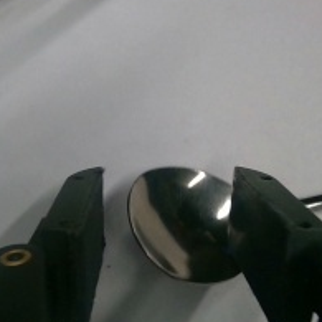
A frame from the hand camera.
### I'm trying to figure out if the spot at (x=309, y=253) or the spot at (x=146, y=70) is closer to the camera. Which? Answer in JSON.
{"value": "spot at (x=309, y=253)"}

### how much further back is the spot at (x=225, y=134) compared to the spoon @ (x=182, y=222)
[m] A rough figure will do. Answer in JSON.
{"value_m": 0.03}

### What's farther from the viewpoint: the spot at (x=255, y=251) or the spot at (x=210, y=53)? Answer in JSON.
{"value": "spot at (x=210, y=53)"}

